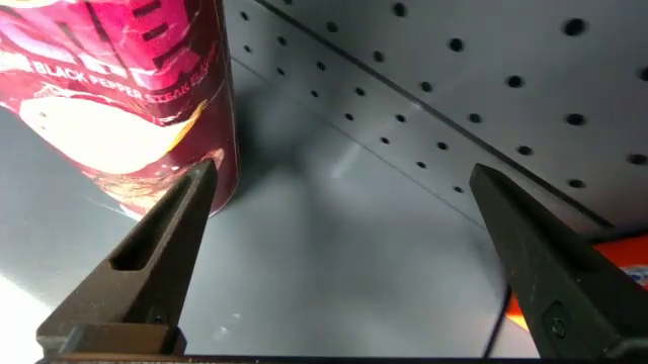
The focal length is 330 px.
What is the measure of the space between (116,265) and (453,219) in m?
0.18

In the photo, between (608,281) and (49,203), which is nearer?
(608,281)

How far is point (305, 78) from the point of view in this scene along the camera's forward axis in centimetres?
19.6

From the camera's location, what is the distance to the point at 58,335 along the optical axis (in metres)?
0.06

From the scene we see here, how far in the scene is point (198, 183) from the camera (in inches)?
4.07

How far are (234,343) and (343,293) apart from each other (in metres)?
0.06

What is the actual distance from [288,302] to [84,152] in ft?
0.38

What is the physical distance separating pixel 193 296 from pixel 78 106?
110mm

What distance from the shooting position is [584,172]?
0.482 feet

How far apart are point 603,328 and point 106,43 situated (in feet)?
0.39

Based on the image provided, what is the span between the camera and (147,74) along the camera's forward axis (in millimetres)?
81

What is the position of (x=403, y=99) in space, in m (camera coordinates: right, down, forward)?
(0.041, -0.042, 0.171)

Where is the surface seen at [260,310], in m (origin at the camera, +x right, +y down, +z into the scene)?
(-0.032, 0.067, 0.170)

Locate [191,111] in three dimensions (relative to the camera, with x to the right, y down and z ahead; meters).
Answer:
(-0.040, -0.021, 0.101)

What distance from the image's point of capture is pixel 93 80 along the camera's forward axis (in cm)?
8.3

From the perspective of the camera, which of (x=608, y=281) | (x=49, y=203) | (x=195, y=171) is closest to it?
(x=608, y=281)

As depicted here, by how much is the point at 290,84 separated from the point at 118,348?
17.5 cm

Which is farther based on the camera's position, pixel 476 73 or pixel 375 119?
pixel 375 119

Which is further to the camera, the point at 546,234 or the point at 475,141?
the point at 475,141

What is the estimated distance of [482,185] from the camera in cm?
11.2

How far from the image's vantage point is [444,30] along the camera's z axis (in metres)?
0.13

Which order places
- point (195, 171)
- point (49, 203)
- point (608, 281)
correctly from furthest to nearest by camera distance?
point (49, 203) → point (195, 171) → point (608, 281)

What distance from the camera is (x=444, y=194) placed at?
0.21 meters
